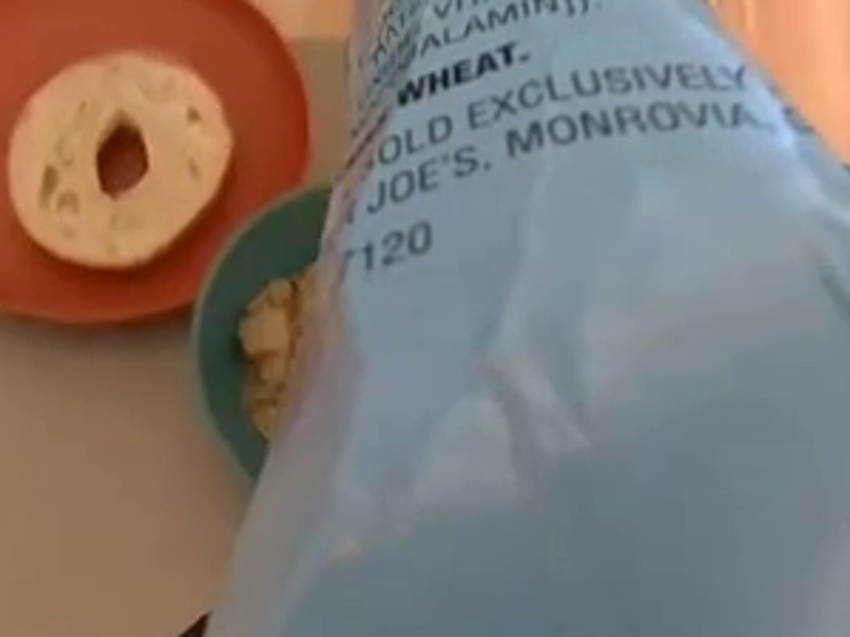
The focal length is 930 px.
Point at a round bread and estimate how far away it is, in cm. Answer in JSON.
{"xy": [100, 231], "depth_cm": 40.8}
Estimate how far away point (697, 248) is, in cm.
6.3
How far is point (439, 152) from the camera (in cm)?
7.4
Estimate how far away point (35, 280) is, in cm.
40.2
